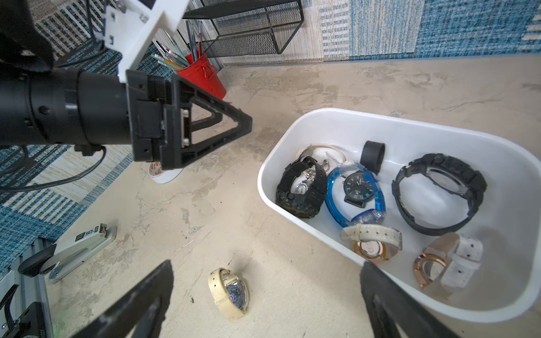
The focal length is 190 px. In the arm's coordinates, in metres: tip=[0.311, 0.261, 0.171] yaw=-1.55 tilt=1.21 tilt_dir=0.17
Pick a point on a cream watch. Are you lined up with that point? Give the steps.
Cream watch: pixel (235, 306)
Where the gripper would land if lowered vertically: (319, 313)
Offset right in the picture: about -0.090 m
Offset up in the picture: about 0.006 m
Picture right, in the arm's axes = (cos(yaw), sin(yaw)) = (cos(-1.55), sin(-1.55)) = (0.021, -1.000)
Picture up, in the arm's axes = (-sin(yaw), cos(yaw)) = (1.000, 0.021)
Move = offset right * picture right + offset up * picture up = -0.090 * (0.021, -1.000) + 0.006 * (1.000, 0.021) = (0.004, 0.090) m
Goal = tip + move = (0.311, 0.261) + (0.004, 0.090) = (0.315, 0.351) m
Length of the move = sqrt(0.004^2 + 0.090^2) = 0.090 m
Lined up (within 0.02 m)? 0.090 >= 0.02, so no
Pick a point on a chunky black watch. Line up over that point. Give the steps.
Chunky black watch: pixel (463, 182)
Where the gripper would land if lowered vertically: (319, 313)
Offset right in the picture: about 0.164 m
Offset up in the picture: about 0.090 m
Picture right, in the arm's axes = (cos(yaw), sin(yaw)) = (cos(-1.55), sin(-1.55)) = (0.021, -1.000)
Picture up, in the arm's axes = (-sin(yaw), cos(yaw)) = (1.000, 0.021)
Move = offset right * picture right + offset up * picture up = 0.164 * (0.021, -1.000) + 0.090 * (1.000, 0.021) = (0.093, -0.162) m
Goal = tip + move = (0.311, 0.261) + (0.093, -0.162) = (0.404, 0.099) m
Length of the move = sqrt(0.093^2 + (-0.162)^2) = 0.187 m
Lined up already (within 0.02 m)? 0.187 >= 0.02, so no
